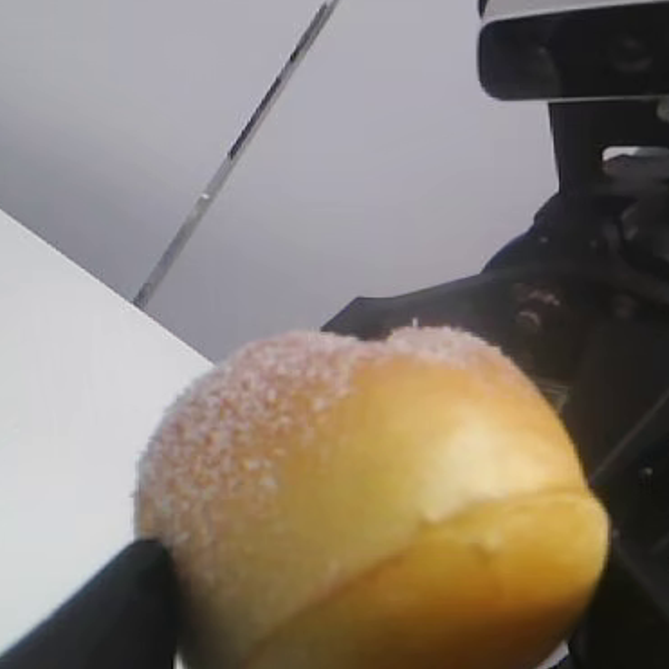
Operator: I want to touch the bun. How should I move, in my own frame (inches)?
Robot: 0.1 inches to the left, then 1.0 inches up, then 1.0 inches back
